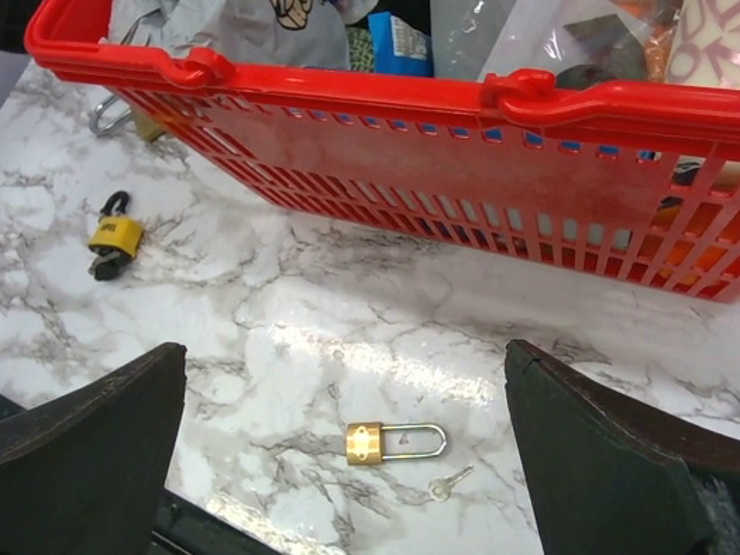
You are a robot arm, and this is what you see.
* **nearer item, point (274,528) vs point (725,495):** point (725,495)
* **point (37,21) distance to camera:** 318 millimetres
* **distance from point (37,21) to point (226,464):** 333 millimetres
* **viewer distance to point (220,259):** 520 millimetres
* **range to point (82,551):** 93 millimetres
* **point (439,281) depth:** 440 millimetres
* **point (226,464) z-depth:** 442 millimetres
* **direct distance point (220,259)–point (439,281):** 212 millimetres
